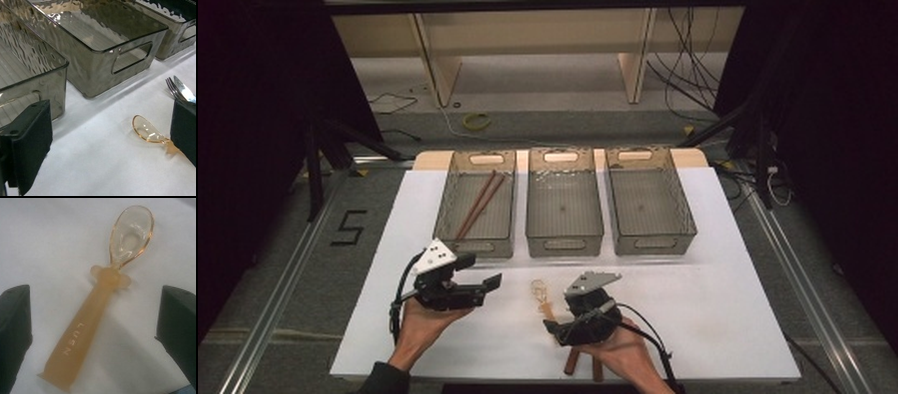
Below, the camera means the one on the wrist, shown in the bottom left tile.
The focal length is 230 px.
Query: Distance of pixel (149,291) from the lens, in inches?
Result: 6.1 in, roughly.
Query: Distance from camera: which is greater, pixel (100,213) or the translucent amber spoon near (99,301)?
Result: Pixel (100,213) is the farther one.
Query: Which is the more faraway one, pixel (158,373) or pixel (193,211)?
Result: Pixel (193,211) lies farther out.
Query: Camera-to-pixel (68,265) range, in inches?
Result: 6.6 in from the camera.
Query: In this picture, how far from the camera is pixel (193,268), in inches?
Result: 6.3 in, roughly.
Query: Roughly how far is pixel (193,211) from the translucent amber spoon near (99,301) in the actual scene, in inches?
Result: Looks like 4.0 in.
Query: What's the depth to pixel (52,246), in inches?
Result: It's 6.9 in away.
